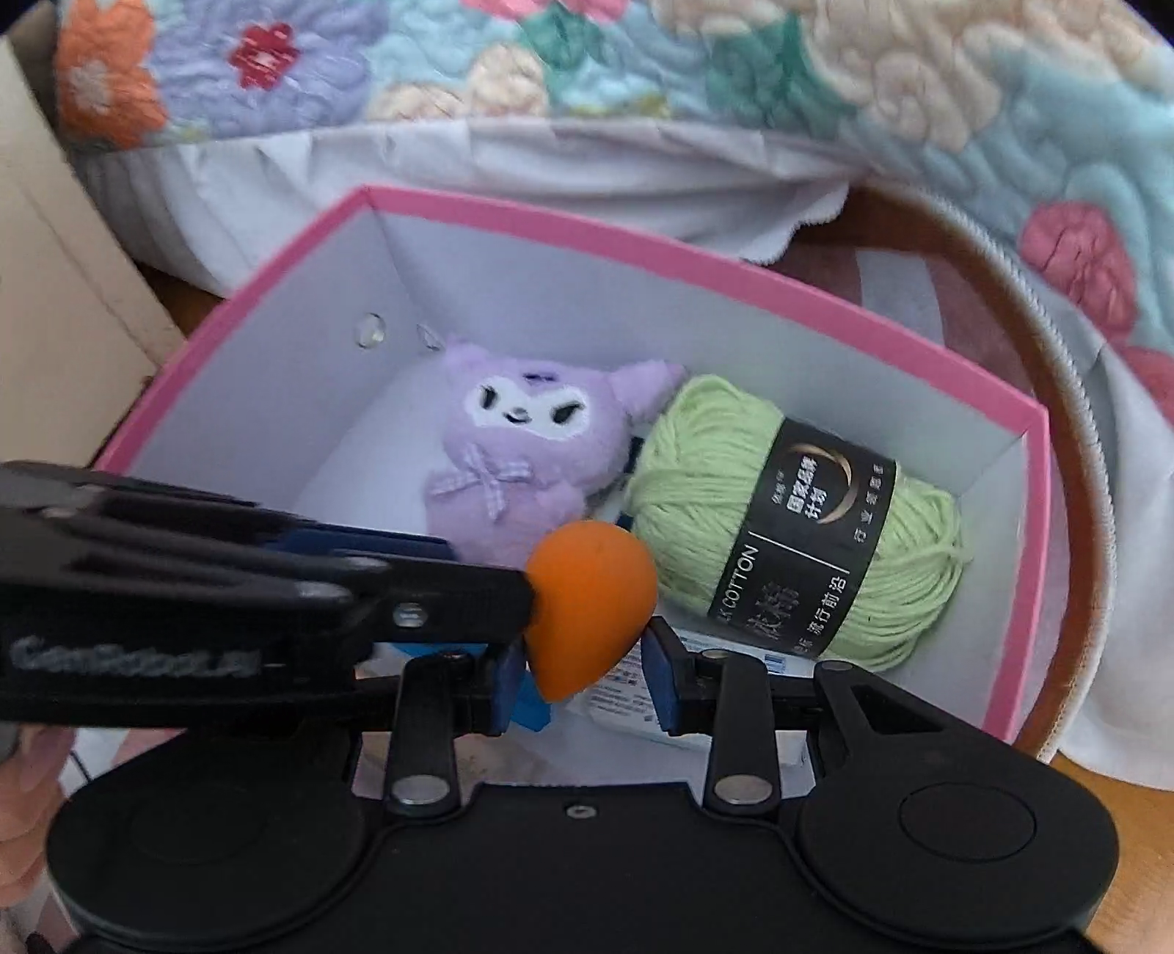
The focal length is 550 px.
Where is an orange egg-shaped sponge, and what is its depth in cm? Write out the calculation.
Location: (593, 577)
Edges: (590, 684), (592, 520)
Span in pixels = √((592 − 590)² + (684 − 520)²) = 164 px
Physical span ≈ 4.3 cm
Distance = focal length × physical span / span in pixels = 550 × 4.3 / 164 = 14.4 cm
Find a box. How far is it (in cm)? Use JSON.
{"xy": [303, 398], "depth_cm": 23.4}
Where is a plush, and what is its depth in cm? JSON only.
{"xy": [536, 435], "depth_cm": 19.6}
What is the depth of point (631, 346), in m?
0.210
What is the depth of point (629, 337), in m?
0.206
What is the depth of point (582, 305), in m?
0.204
